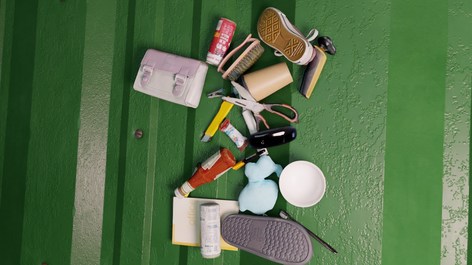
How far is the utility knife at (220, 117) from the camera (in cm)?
101.0
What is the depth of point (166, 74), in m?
0.98
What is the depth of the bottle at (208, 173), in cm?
99.0
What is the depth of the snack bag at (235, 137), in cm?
98.5
